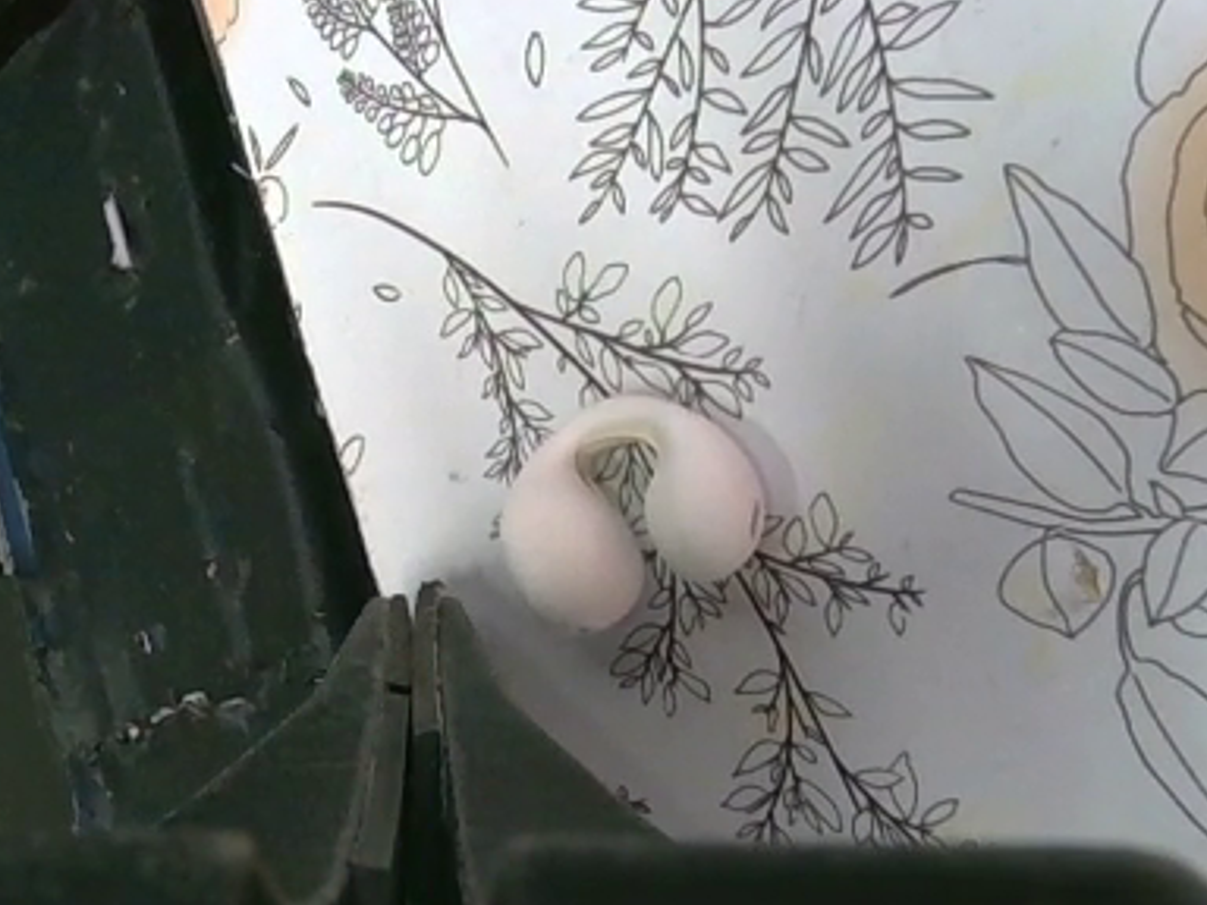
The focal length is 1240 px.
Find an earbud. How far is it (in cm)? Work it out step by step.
Location: (570, 545)
Edge pixels: (508, 555), (745, 455)
Size in the image = √((745 − 508)² + (555 − 455)²) = 257 px
Real size ≈ 2.8 cm
Distance from the camera = focal length × real size ÷ size in the image = 1240 × 2.8 ÷ 257 = 13.5 cm
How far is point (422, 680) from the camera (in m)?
0.117
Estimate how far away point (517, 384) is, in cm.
14.4
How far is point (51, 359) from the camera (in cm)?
20.4
